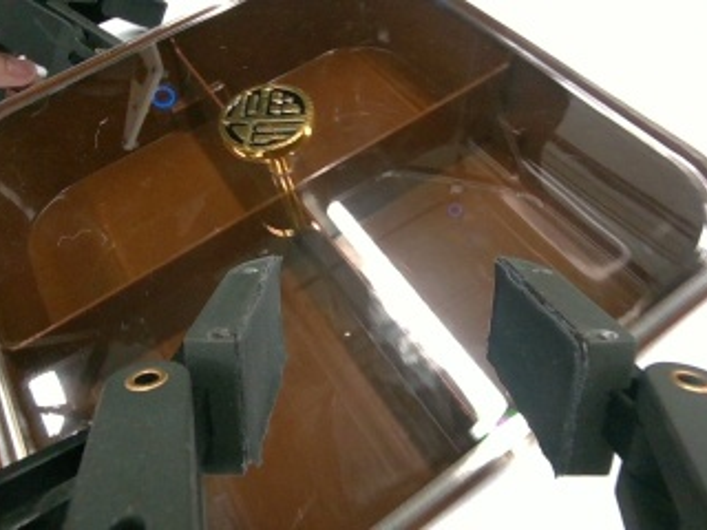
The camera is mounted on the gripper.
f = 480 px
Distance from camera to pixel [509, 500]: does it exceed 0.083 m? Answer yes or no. Yes
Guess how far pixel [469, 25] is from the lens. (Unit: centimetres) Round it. Roughly 24 cm.
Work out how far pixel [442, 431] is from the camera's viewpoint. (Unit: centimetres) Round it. Looks like 19 cm.
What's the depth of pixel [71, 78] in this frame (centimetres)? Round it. 24 cm or so.
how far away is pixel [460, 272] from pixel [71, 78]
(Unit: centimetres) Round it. It's about 21 cm.
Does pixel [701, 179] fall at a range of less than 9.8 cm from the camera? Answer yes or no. No
